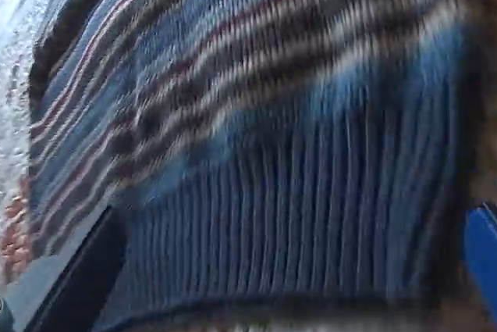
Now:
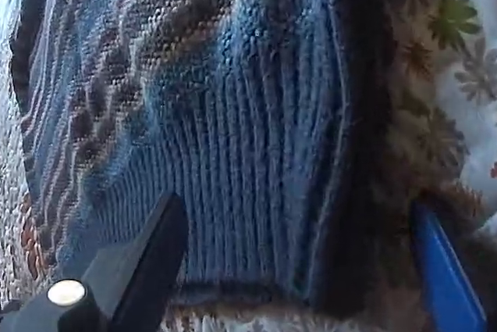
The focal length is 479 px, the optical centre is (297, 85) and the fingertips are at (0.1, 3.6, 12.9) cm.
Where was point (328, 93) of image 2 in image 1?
[436, 149]
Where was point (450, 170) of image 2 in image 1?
out of view
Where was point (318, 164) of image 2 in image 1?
[423, 204]
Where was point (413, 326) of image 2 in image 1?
out of view
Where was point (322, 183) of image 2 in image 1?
[425, 218]
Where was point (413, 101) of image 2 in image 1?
[494, 158]
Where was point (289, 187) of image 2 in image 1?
[384, 221]
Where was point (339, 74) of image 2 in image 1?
[448, 135]
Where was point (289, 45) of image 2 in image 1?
[395, 107]
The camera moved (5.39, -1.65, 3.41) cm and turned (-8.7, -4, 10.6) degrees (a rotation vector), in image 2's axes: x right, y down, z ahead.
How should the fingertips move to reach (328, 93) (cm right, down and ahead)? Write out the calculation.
Match in image 1: (436, 149)
Lens distortion: small
With the camera's turn undone = (436, 149) rotated by (8.7, 4, -10.6) degrees = (475, 47)
Shift in x = 475 − 328 = 147 px
Pixels from centre = 475 − 297 = 178 px
Depth = (focal length × move right − pixels from centre × move ahead) / shift = (479 × 5.39 − 178 × 3.41) / 147 = (2581.81 − 606.98) / 147 = 1974.83 / 147 = 13.4 cm
Right of the camera = (x − centre x) × depth / focal length = (328 − 297) × 13.4 / 479 = 0.9 cm
Down from the camera = (y − centre y) × depth / focal length = (93 − 85) × 13.4 / 479 = 0.2 cm
Offset = (right, down, depth) − fingertips = (0.9, 0.2, 13.4) − (0.1, 3.6, 12.9) = (0.8, -3.4, 0.5) cm
Between the fingers? no
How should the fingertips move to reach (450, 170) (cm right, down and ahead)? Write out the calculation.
Match in image 1: out of view, so can't triangulate
Depth ≈ 11.2 cm
Right of the camera ≈ 3.8 cm
Down from the camera ≈ 2.1 cm
Offset = (right, down, depth) − fingertips = (3.8, 2.1, 11.2) − (0.1, 3.6, 12.9) = (3.7, -1.5, -1.7) cm
Between the fingers? no
